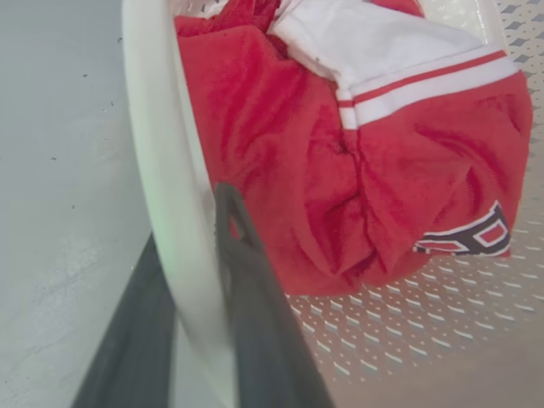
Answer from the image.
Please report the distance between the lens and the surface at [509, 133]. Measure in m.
0.210 m
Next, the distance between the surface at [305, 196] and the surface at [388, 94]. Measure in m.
0.070 m
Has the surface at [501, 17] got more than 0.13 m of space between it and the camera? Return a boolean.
true
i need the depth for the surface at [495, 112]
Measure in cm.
20.8 cm
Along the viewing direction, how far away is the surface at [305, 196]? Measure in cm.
19.3 cm
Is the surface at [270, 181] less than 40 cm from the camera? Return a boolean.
true
